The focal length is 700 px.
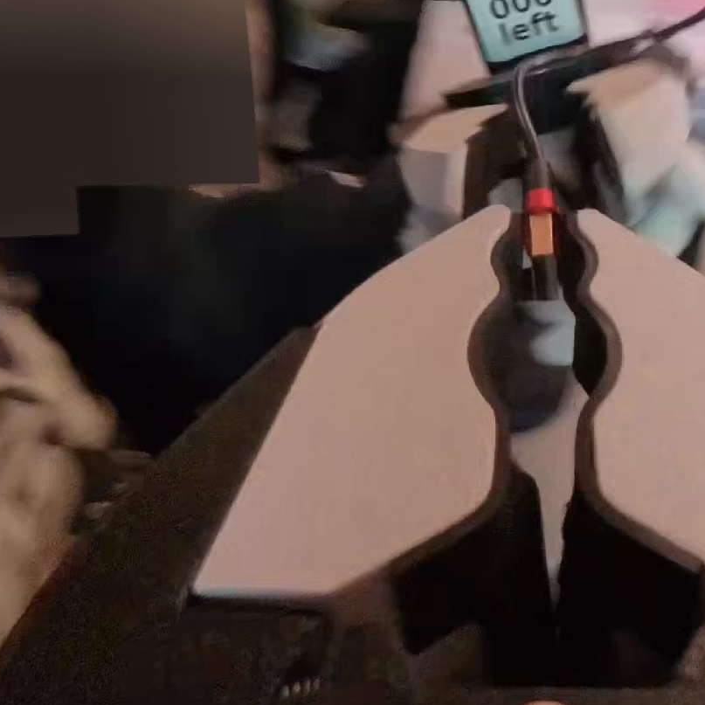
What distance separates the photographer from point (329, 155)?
1206mm

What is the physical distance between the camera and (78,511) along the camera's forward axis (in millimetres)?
331

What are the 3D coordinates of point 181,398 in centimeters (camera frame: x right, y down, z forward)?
(-7.7, 2.0, 39.0)

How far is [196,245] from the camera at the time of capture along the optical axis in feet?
1.25

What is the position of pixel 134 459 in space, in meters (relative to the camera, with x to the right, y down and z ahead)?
(-0.090, 0.045, 0.364)

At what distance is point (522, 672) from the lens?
0.863ft

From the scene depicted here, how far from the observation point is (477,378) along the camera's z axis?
88mm

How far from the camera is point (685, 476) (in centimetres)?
7.1

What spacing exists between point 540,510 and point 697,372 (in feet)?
0.78

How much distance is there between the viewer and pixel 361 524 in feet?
0.24

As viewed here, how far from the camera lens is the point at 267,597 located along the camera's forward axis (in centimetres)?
7.1

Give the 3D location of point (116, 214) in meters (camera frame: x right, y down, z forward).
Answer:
(-0.107, -0.069, 0.376)

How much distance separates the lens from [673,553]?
6.4 centimetres

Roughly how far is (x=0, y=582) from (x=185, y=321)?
139 mm
